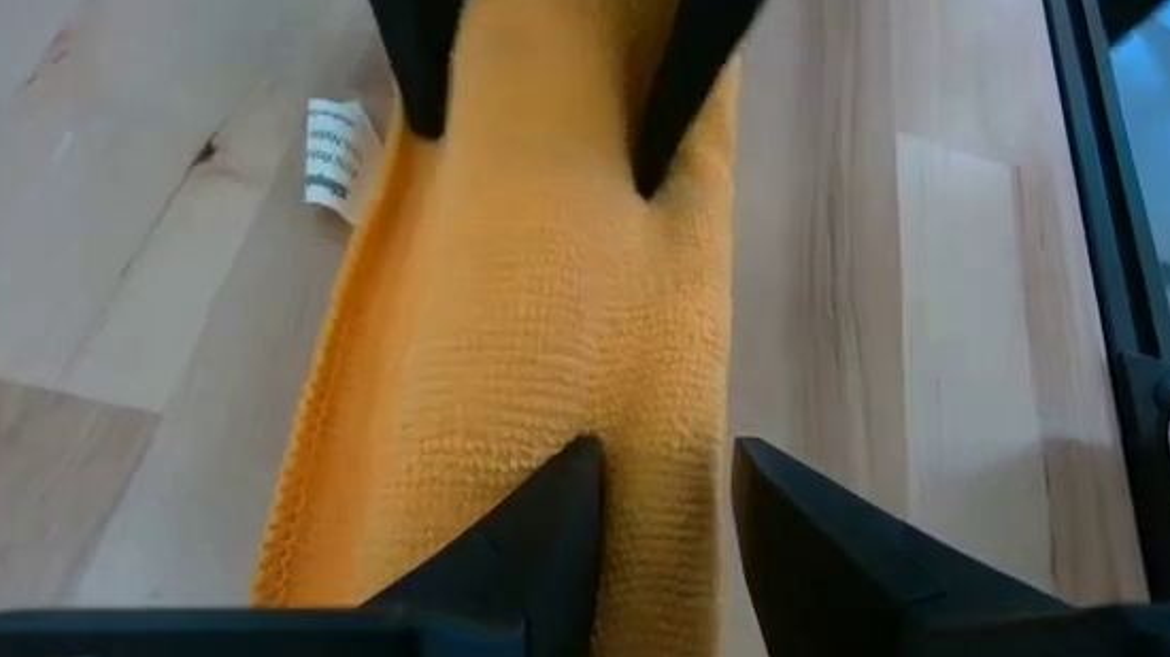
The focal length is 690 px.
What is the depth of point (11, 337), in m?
0.094
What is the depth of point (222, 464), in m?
0.094
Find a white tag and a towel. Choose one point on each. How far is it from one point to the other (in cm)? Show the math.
White tag: pixel (341, 135), depth ≈ 11.5 cm
Towel: pixel (530, 322), depth ≈ 10.8 cm
Difference across the image ≈ 4.5 cm
Depth difference = 11.5 − 10.8 = 0.7 cm
Straight-line distance = √(difference across the image² + depth difference²) = √(4.5² + 0.7²) = 4.6 cm
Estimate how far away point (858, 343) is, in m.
0.123
